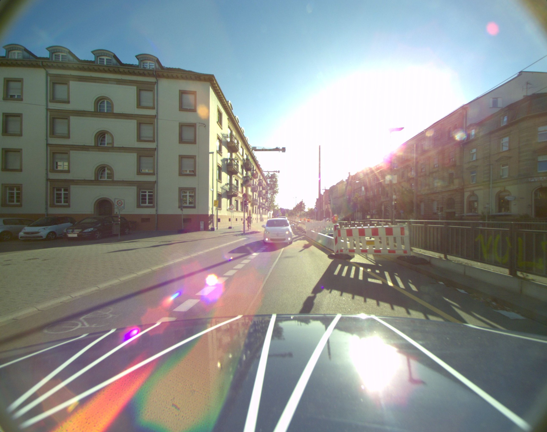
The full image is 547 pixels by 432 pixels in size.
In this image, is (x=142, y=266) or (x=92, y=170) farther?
(x=92, y=170)

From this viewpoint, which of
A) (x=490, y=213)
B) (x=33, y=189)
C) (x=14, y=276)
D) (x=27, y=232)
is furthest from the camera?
(x=490, y=213)

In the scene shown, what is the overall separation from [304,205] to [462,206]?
28616mm

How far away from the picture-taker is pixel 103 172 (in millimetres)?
18294

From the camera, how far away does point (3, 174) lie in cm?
1705

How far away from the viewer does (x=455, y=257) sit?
14.9 feet

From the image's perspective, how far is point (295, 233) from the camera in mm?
19149

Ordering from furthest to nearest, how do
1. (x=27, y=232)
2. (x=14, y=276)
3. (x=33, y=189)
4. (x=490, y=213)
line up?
(x=490, y=213) → (x=33, y=189) → (x=27, y=232) → (x=14, y=276)

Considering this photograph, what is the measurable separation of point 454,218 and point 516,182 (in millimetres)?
8267

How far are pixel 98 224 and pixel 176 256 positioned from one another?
9224mm

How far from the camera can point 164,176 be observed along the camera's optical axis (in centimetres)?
1844

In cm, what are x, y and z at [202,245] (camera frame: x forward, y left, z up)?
(1107, 417, -160)

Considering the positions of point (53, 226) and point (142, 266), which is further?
point (53, 226)

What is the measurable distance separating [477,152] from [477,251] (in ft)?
121

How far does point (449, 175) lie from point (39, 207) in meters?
54.5

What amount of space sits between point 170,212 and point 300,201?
44.5 metres

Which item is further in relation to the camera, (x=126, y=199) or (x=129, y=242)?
(x=126, y=199)

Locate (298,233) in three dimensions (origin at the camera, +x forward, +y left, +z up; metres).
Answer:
(19.14, -2.42, -1.51)

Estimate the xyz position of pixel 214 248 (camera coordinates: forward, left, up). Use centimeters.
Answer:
(1036, 322, -163)

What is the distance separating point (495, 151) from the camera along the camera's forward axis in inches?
1017

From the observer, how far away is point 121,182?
18009mm

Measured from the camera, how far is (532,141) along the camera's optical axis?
2220cm

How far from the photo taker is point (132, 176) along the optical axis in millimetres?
18122
